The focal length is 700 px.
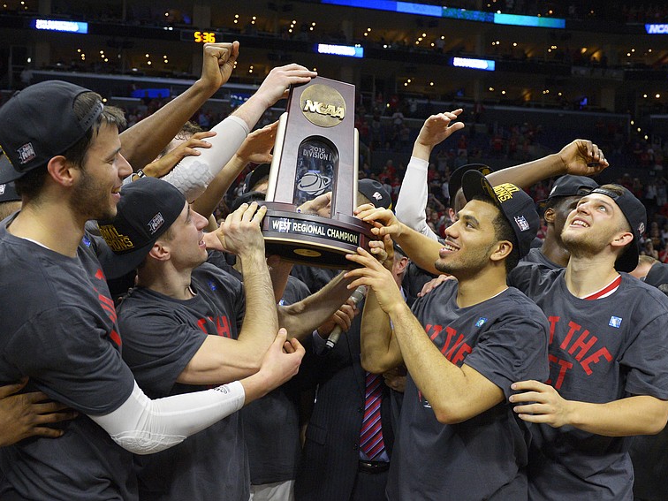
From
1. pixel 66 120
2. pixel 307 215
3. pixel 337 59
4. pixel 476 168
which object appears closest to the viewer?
pixel 66 120

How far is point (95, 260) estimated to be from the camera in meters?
2.29

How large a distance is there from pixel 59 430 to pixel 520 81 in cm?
3093

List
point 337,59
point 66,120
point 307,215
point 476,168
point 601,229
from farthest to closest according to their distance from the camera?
point 337,59 > point 476,168 > point 601,229 > point 307,215 > point 66,120

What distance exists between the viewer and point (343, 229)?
2449 millimetres

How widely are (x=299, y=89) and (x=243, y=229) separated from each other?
682 millimetres

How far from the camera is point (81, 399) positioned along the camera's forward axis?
1.95 metres

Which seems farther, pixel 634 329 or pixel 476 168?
pixel 476 168

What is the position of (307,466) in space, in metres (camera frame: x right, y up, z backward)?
(-0.12, -1.00, -3.28)

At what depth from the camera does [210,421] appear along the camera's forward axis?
2.22m

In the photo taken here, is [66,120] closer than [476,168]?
Yes

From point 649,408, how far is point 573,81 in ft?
98.3

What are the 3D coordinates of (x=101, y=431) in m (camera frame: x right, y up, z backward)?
(-0.70, -0.54, -2.12)

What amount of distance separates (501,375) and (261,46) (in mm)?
24251

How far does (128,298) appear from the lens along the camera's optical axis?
98.8 inches

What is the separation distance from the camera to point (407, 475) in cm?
269

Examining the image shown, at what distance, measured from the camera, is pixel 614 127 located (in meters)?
26.8

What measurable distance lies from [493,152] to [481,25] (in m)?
7.88

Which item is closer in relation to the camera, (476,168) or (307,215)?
(307,215)

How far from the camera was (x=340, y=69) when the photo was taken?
2787 cm

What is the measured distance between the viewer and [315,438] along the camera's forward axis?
3.29m

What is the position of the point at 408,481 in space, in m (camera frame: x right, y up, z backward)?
(0.28, -0.88, -2.69)

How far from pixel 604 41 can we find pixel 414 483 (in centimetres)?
3124
